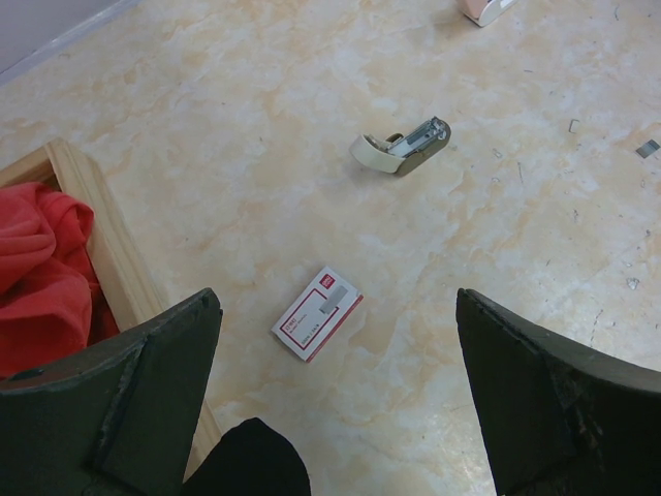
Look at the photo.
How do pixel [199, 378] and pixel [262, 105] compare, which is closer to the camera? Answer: pixel [199, 378]
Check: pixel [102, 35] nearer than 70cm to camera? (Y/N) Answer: Y
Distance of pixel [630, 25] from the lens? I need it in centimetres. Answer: 36.9
